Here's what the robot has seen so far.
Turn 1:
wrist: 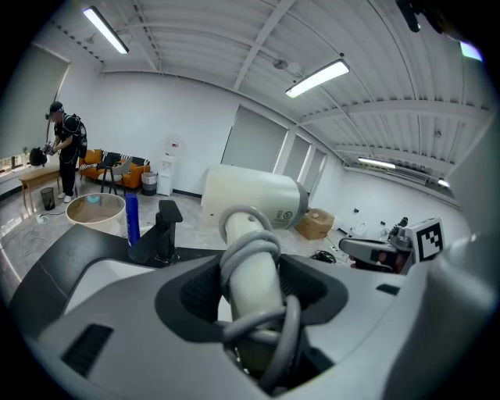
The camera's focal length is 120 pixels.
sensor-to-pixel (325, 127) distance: 2.62 m
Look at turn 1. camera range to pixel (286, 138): 3.02 m
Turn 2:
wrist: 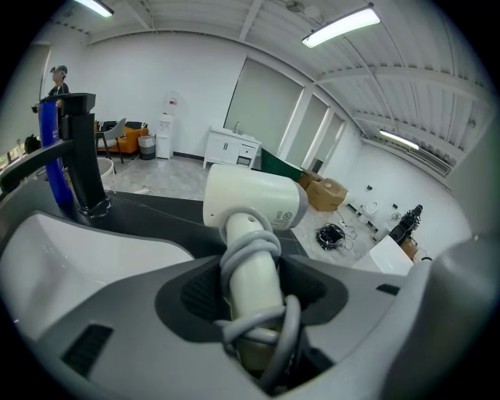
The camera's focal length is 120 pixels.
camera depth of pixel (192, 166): 2.04 m
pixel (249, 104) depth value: 2.12 m
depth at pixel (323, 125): 2.68 m
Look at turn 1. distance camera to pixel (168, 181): 2.11 m
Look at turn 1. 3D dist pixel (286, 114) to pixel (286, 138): 0.66 m
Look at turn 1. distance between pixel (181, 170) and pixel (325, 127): 3.83 m
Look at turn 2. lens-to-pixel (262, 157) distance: 2.47 m
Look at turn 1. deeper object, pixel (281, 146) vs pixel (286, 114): pixel (281, 146)
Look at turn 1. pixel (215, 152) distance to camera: 2.54 m
